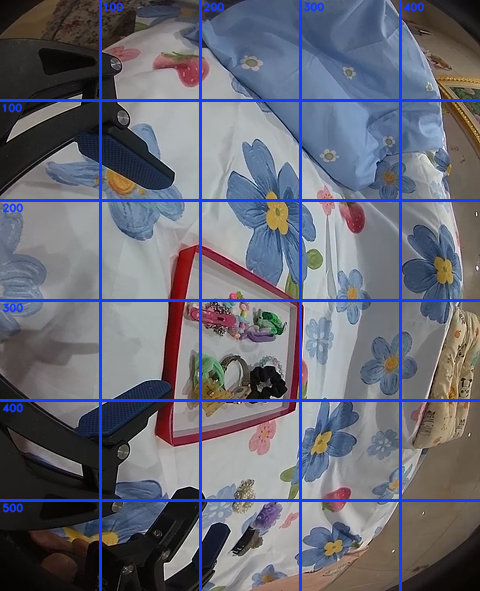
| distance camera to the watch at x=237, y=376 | 30.2cm |
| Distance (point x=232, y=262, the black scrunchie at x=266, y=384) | 19.5cm |
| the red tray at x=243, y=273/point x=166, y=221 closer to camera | point x=166, y=221 |
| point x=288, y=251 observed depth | 42.0cm |
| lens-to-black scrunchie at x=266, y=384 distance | 32.8cm |
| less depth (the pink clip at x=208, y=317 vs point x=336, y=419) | the pink clip at x=208, y=317 |
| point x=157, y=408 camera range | 8.7cm |
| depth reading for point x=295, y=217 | 44.8cm |
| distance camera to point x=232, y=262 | 28.0cm |
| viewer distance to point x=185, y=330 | 24.2cm |
